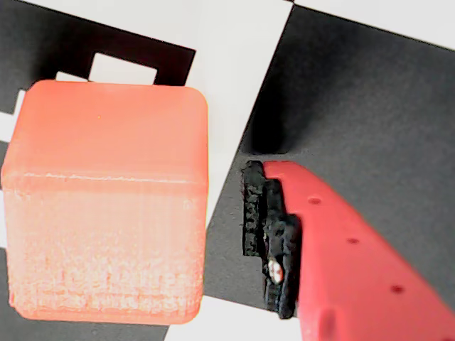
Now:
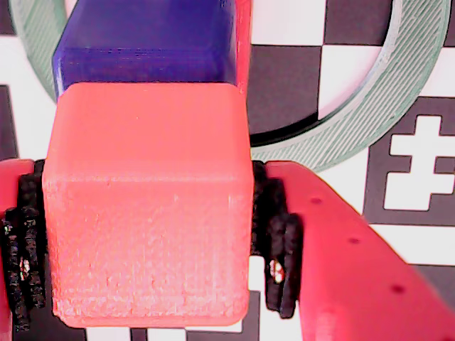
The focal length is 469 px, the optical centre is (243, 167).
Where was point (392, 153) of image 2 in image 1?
out of view
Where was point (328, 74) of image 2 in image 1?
out of view
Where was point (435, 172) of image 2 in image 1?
out of view
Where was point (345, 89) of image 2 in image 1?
out of view
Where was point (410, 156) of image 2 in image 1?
out of view
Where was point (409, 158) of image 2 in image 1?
out of view
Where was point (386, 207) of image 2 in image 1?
out of view
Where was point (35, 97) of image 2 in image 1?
out of view
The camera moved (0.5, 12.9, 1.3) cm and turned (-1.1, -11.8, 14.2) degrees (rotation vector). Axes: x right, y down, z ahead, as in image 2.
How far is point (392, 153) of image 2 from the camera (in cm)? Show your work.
In image 1: out of view, so can't triangulate
Depth by eye ≈ 10.0 cm
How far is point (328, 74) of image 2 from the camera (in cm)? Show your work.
In image 1: out of view, so can't triangulate
Depth by eye ≈ 9.3 cm
